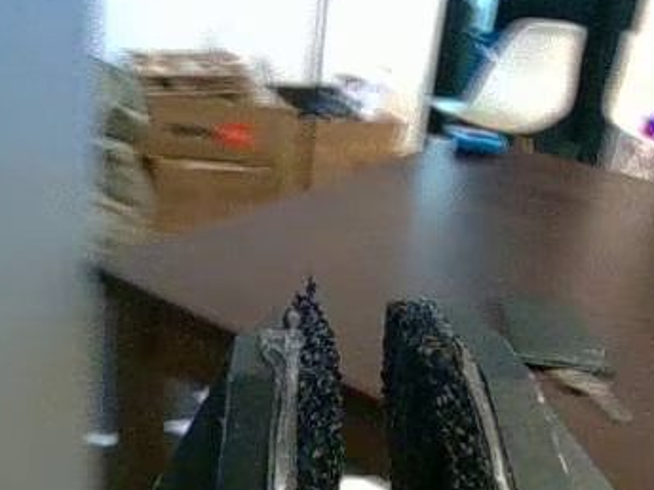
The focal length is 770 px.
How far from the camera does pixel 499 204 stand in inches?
34.55

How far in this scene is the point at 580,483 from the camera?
74 mm

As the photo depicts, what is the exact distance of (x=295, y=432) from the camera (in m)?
0.076

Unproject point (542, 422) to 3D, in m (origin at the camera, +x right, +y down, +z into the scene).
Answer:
(0.021, 0.018, 0.079)

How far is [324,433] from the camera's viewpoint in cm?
7.7

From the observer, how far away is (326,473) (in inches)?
2.87

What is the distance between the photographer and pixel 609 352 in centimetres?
53.6

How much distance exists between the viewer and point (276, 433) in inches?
2.98

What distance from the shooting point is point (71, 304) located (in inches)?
22.36

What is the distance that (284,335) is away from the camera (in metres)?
0.095

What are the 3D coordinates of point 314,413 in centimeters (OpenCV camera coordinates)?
(-0.1, 1.7, 8.0)

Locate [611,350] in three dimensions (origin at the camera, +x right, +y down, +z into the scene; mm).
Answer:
(194, 72, 540)
